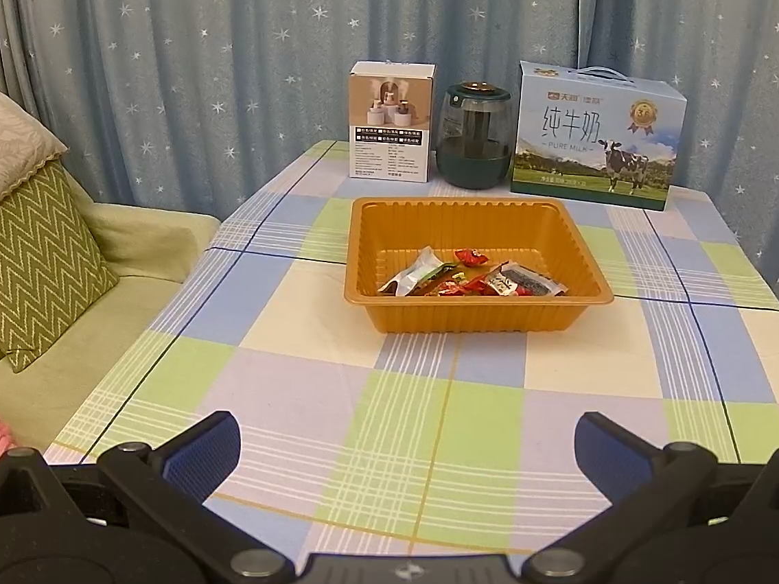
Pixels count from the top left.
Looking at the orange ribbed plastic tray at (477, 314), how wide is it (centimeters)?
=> 28 cm
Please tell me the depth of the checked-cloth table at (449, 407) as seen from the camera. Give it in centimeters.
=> 46 cm
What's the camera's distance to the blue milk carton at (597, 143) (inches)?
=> 30 in
